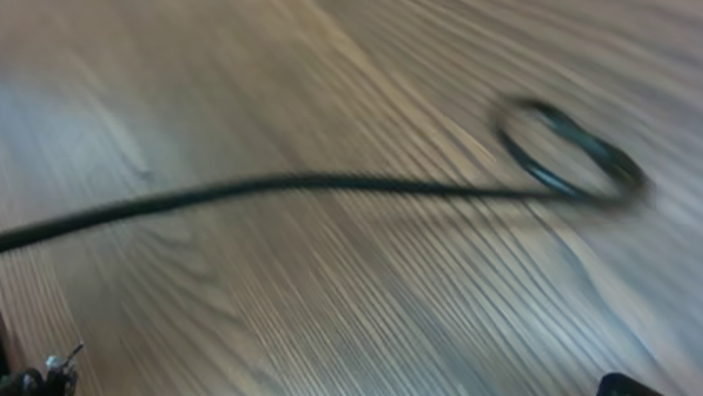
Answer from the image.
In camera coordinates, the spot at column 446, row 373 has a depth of 0.251 m.
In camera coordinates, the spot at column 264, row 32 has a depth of 0.349 m.
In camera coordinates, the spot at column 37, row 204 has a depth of 0.439 m.
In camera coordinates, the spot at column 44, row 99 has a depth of 0.464 m.
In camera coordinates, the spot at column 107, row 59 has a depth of 0.428 m.
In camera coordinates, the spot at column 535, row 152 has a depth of 0.251 m.
